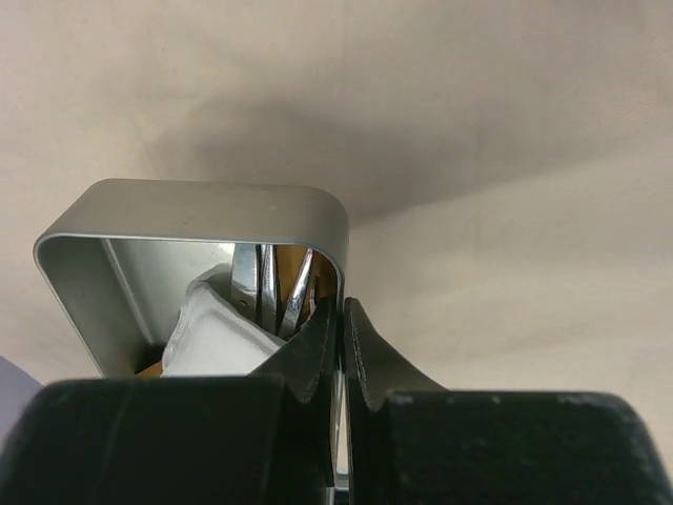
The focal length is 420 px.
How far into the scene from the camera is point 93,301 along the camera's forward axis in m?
0.143

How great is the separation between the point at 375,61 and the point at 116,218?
0.283 feet

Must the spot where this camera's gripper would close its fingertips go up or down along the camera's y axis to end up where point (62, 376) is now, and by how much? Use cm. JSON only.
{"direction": "down", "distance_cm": 10.3}

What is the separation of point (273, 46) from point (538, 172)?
9.1 cm

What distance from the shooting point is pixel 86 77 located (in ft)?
0.485

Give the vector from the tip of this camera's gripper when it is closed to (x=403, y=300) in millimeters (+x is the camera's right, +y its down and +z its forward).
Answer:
(29, 2, 46)

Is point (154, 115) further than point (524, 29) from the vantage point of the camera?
Yes

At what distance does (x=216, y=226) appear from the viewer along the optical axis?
0.114 metres

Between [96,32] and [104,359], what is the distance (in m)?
0.114

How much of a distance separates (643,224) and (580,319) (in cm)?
5.3

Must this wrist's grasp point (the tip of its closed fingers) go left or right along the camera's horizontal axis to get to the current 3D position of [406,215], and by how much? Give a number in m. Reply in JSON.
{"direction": "right", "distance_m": 0.025}

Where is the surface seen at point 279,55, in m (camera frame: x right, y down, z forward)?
(-0.020, -0.062, 0.125)

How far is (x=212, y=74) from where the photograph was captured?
0.135 m

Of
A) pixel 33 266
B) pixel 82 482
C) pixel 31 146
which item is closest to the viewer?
pixel 82 482

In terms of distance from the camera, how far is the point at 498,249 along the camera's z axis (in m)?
0.158

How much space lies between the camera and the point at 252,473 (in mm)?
32

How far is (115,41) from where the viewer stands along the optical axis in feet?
0.442

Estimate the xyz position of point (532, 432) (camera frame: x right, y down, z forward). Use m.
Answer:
(0.014, 0.013, 0.031)

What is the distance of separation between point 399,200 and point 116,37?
0.358 feet

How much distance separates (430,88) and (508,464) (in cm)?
11.3

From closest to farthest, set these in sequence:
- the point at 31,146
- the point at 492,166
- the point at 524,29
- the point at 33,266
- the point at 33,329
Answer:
the point at 524,29 < the point at 492,166 < the point at 31,146 < the point at 33,266 < the point at 33,329

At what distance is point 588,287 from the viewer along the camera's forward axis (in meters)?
0.161

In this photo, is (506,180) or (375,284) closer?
(506,180)

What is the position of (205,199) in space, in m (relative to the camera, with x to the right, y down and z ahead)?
(-0.042, -0.018, 0.123)

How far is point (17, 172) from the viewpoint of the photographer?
0.649 feet

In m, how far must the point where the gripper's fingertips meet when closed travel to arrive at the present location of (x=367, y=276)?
0.042

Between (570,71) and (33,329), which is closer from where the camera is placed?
(570,71)
